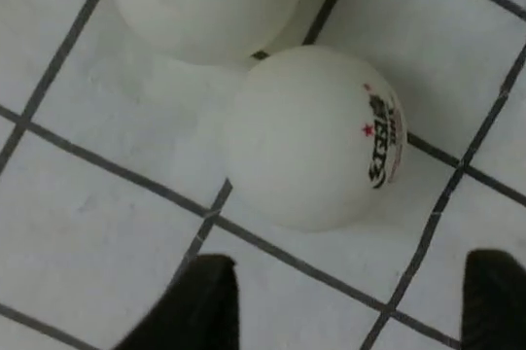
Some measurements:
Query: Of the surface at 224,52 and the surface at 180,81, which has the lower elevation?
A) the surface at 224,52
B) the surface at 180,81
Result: B
